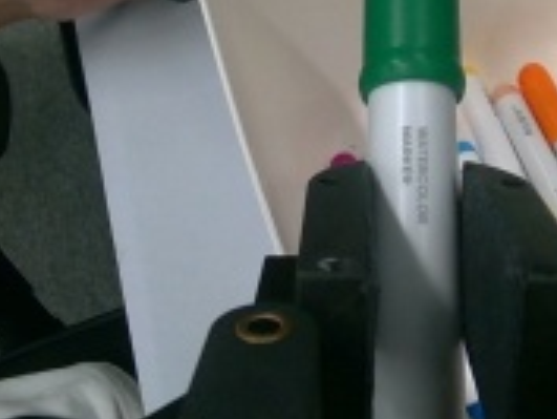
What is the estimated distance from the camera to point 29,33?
4.658 ft

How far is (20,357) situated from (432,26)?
0.53 meters

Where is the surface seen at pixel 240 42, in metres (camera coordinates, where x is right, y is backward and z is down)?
(-0.013, -0.247, -0.061)

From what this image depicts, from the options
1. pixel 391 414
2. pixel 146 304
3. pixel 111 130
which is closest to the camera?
pixel 391 414

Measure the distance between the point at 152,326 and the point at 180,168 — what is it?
0.08 m

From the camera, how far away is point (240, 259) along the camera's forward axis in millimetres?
336

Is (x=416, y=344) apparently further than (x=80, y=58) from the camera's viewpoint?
No

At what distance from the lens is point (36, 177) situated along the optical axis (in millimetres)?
1255

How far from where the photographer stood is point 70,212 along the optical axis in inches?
47.59

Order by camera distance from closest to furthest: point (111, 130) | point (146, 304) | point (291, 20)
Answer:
point (291, 20), point (146, 304), point (111, 130)

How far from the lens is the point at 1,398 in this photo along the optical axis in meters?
0.44

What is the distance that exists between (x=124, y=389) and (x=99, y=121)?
161 mm

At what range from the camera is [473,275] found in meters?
0.09

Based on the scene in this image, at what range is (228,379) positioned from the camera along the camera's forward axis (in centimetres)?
6.2

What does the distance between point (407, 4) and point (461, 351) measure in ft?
0.17

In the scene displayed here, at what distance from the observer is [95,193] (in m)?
1.22

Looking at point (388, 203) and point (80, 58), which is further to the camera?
point (80, 58)

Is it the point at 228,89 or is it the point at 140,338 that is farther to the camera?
the point at 140,338

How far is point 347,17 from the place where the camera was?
29.3 centimetres

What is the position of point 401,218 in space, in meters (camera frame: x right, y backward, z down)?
(0.017, -0.093, 0.001)

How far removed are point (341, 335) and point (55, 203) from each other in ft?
3.99

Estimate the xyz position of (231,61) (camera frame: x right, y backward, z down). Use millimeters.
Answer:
(-15, -217, -47)

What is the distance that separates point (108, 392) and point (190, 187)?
0.478 feet
